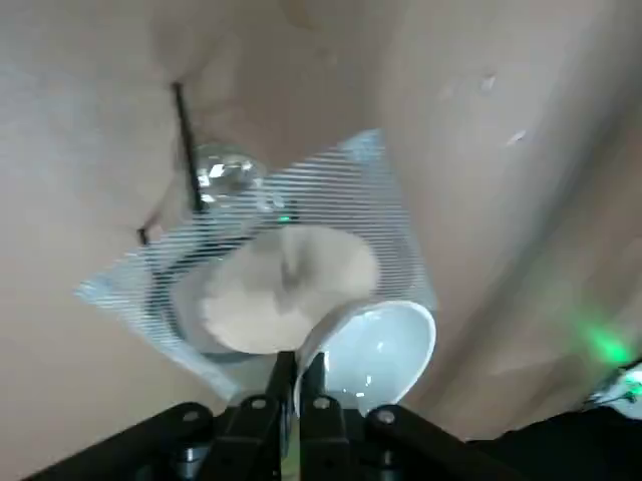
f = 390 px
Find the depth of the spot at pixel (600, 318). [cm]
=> 66.6 cm
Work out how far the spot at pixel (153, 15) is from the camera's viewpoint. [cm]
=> 20.3 cm
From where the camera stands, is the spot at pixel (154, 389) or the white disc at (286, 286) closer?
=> the white disc at (286, 286)
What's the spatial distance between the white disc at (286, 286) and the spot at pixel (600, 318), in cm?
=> 70.7 cm
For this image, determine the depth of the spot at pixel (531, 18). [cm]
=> 27.4 cm
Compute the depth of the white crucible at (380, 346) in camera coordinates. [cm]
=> 15.8 cm
